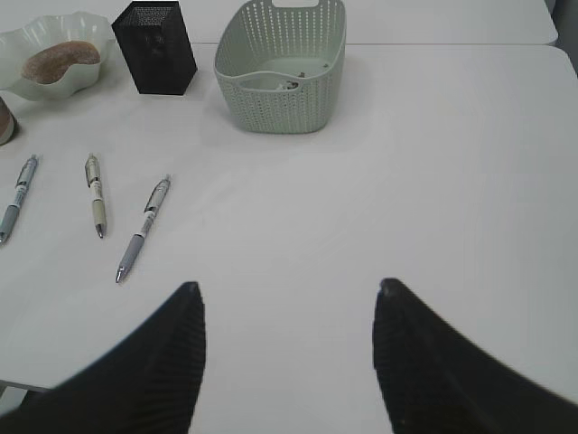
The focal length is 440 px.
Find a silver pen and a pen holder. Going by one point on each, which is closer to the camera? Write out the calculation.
Silver pen: pixel (157, 196), depth ≈ 51.4 cm
Pen holder: pixel (149, 29), depth ≈ 58.8 cm
Depths: 51.4 < 58.8
Answer: silver pen
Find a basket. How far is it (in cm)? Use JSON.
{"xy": [280, 54], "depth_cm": 69.2}
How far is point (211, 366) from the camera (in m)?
0.384
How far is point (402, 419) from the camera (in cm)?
9.8
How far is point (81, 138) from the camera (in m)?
0.615
